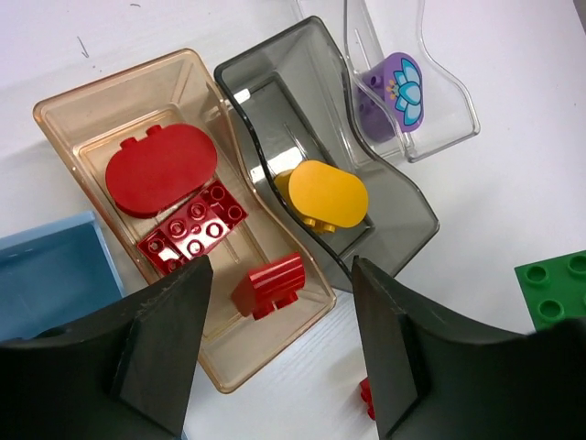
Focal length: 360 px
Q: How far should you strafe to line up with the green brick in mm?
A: 116 right
